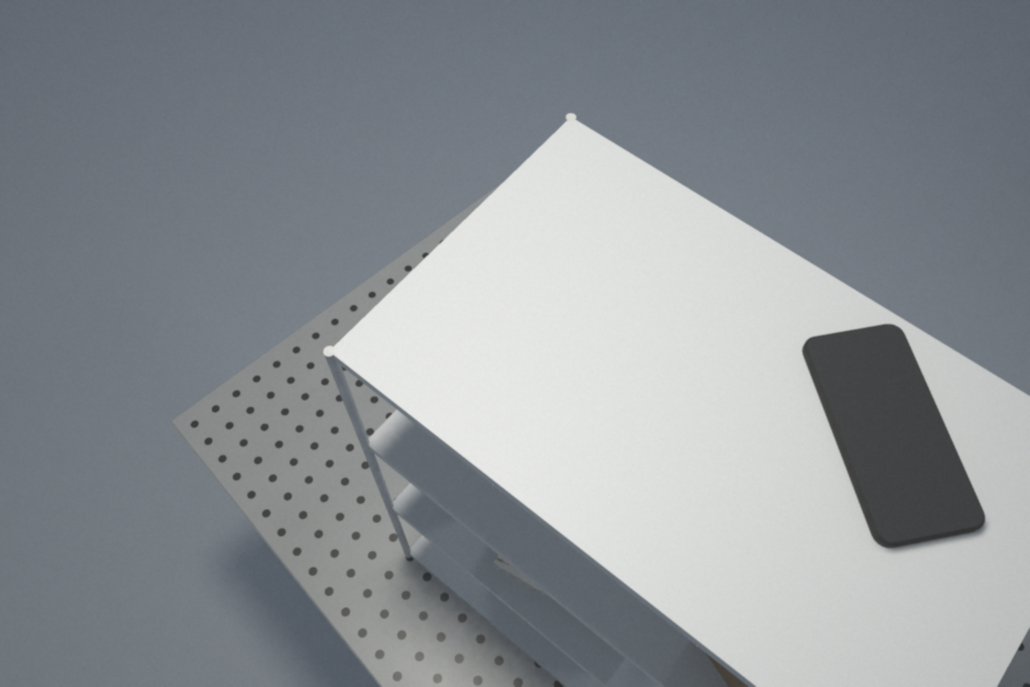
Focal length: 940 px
Input: Say the depth of the phone near <891, 437>. [cm] Roughly is fine. Spell it out.
Output: Sixty-one centimetres
Input: How far does the camera sit from the surface at <409, 552>? [cm] Roughly is fine. Spell it out.
Output: One hundred nine centimetres
Input: Looking at this photo, what's the depth of the surface at <676, 287>? [cm] Roughly is fine. Spell it out.
Output: Sixty-eight centimetres
Input: distance from camera to the surface at <559, 667>? [cm] Roughly is fine. Spell it out.
Output: One hundred three centimetres
Input: What is the depth value of the surface at <116, 298>? [cm] Roughly is fine. Spell it out.
Output: Two hundred thirty-one centimetres
Input: Check which of the surface at <462, 585> and the surface at <666, 166> is farther from the camera.
Output: The surface at <666, 166>
Input: the camera and the surface at <635, 75> less than 700 centimetres apart? (Y/N)
Output: Y
